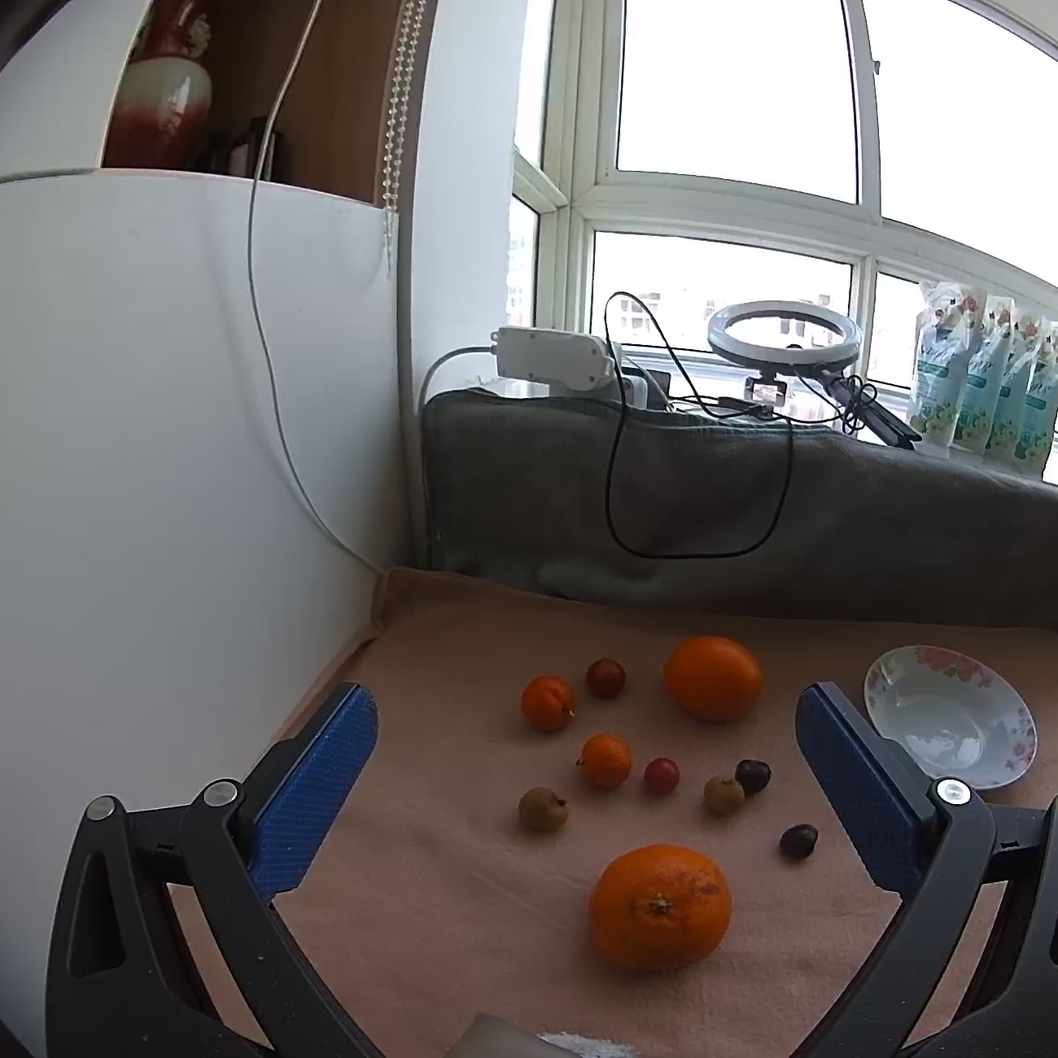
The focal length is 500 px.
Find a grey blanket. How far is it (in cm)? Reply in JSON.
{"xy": [883, 534], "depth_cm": 40.2}
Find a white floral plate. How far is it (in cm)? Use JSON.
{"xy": [951, 710], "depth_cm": 34.3}
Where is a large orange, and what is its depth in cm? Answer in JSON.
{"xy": [711, 674], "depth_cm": 34.7}
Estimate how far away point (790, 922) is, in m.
0.203
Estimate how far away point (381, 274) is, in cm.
36.6
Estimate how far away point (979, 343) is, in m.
0.451
